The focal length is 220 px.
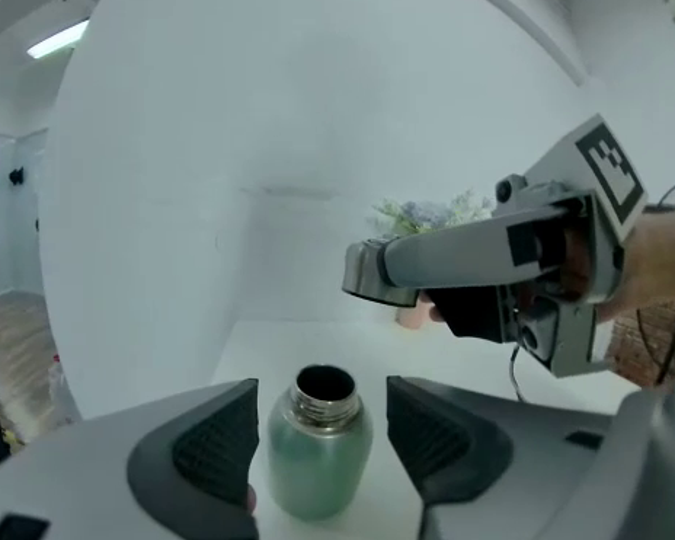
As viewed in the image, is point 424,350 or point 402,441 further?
point 424,350

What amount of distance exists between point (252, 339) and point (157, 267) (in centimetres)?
26.3

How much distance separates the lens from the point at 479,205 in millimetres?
388

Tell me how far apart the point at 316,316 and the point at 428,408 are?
44.4cm

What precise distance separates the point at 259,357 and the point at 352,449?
28.6 cm

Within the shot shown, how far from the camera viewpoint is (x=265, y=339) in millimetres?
404

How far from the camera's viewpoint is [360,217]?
482mm

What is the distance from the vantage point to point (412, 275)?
0.332ft

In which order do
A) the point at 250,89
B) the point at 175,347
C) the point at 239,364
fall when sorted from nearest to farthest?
the point at 239,364, the point at 250,89, the point at 175,347

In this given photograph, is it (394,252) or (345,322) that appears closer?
(394,252)

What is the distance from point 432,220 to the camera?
39.8 cm

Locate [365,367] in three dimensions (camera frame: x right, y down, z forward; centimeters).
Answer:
(5.3, 17.5, 37.6)

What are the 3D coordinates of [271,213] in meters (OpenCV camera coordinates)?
(-0.136, -0.118, 0.433)

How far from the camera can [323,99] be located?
1.356 feet

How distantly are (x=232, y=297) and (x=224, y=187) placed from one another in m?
0.235

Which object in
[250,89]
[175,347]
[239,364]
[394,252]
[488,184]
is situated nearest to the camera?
[394,252]

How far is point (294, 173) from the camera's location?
431 mm

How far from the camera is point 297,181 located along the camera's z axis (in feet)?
1.428

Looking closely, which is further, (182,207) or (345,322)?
(345,322)

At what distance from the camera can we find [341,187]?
46.0 centimetres

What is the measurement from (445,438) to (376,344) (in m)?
0.413

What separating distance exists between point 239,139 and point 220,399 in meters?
0.482

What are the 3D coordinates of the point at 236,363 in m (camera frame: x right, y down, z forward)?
(-0.166, 0.156, 0.326)
